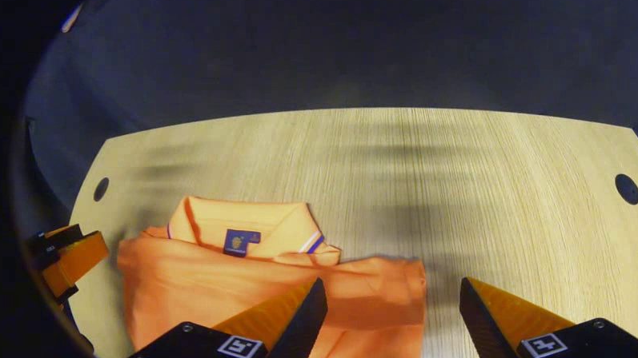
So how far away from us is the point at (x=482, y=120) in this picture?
26.1 centimetres
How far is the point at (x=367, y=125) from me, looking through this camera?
29.3 centimetres
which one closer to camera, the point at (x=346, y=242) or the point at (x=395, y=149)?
the point at (x=346, y=242)
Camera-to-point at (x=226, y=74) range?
27.8 centimetres
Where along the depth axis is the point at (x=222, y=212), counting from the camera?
25.3 centimetres
